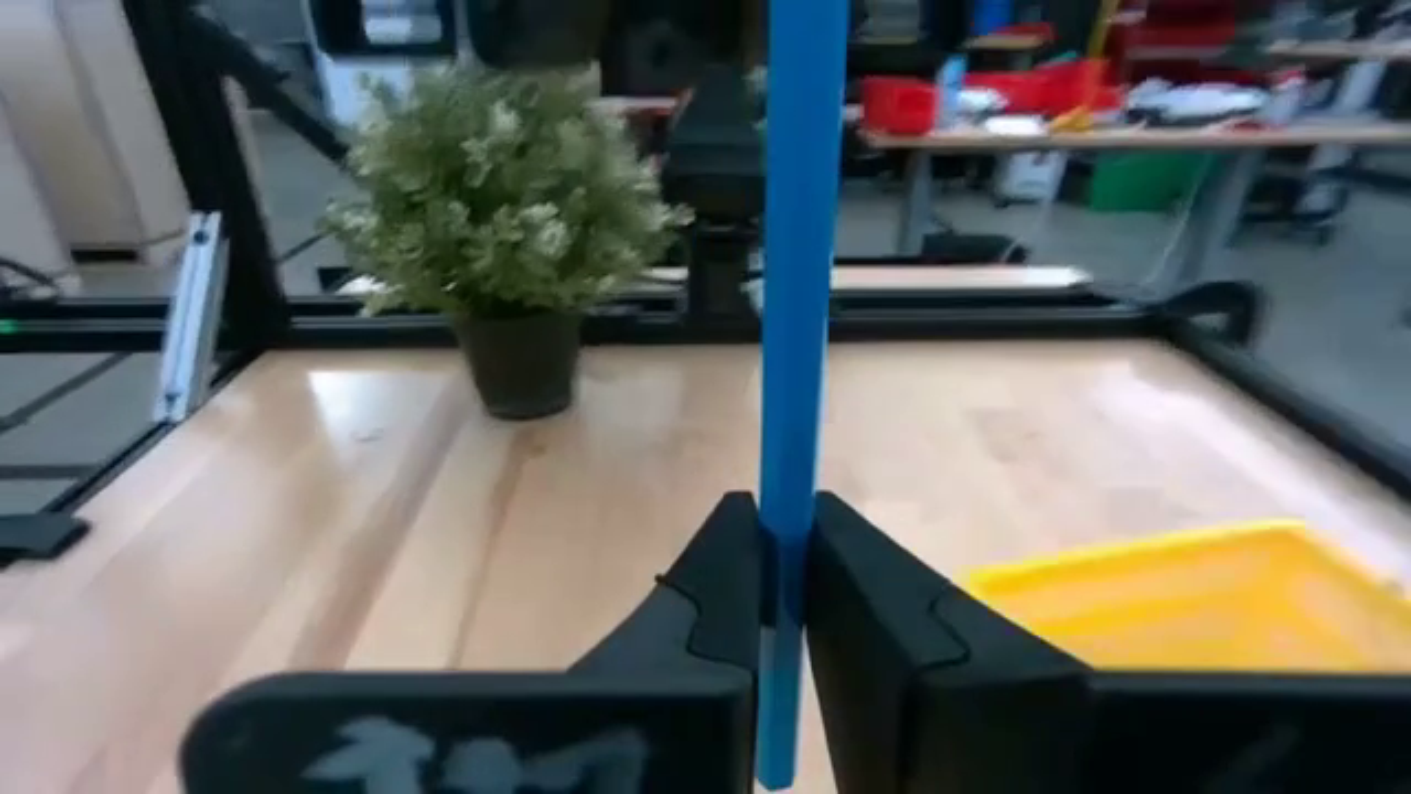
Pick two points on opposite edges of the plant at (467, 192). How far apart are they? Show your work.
Actual size ~ 16.0 cm
Endpoints: (359, 187), (661, 202)
Size in pixels = sqrt((661 - 359)**2 + (202 - 187)**2) = 302 px
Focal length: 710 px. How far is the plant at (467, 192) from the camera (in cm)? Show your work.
Depth = focal length * actual size / size in pixels = 710 * 16.0 / 302 = 37.6 cm
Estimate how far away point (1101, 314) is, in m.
0.587
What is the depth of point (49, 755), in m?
0.252
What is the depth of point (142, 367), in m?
0.541
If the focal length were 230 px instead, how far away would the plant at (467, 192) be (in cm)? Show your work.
Depth = focal length * actual size / size in pixels = 230 * 16.0 / 302 = 12.2 cm
